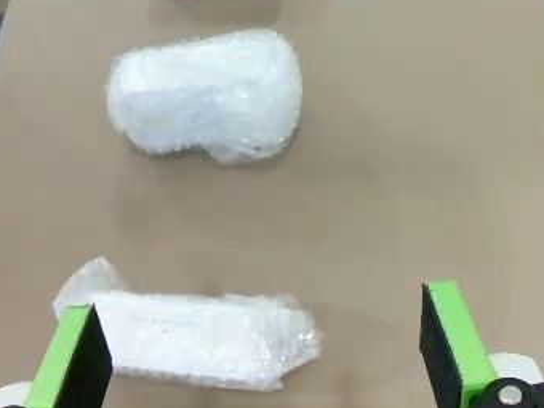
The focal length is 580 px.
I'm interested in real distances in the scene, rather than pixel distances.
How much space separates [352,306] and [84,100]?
12.43 inches

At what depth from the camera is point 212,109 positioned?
0.431 meters

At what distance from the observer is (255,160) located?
0.494 metres

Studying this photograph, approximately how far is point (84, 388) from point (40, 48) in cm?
52.4

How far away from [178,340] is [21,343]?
180 mm

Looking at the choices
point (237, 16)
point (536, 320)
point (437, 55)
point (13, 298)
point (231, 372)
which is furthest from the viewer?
point (237, 16)

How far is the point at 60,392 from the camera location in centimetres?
11.2

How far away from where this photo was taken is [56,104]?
0.537m

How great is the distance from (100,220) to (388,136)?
25.9cm

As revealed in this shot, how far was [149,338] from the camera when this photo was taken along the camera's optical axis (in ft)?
1.225

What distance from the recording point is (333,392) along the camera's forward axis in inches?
16.66

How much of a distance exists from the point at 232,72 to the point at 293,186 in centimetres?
11.0

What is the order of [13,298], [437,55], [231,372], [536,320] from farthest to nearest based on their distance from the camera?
[437,55]
[13,298]
[536,320]
[231,372]

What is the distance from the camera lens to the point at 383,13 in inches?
21.00

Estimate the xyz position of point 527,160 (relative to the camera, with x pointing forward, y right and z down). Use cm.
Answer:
(46.7, 21.9, -3.3)

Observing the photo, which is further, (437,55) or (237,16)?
(237,16)

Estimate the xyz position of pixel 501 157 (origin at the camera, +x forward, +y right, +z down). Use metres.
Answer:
(0.470, 0.196, -0.037)

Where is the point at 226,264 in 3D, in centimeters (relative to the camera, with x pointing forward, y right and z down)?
(46.6, -3.6, 4.9)

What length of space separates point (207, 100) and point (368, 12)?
0.207 metres

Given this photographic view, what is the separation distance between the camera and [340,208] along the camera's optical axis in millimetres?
472

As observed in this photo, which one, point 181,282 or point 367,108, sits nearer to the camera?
point 181,282

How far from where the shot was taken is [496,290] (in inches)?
17.09

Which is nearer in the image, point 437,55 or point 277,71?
point 277,71
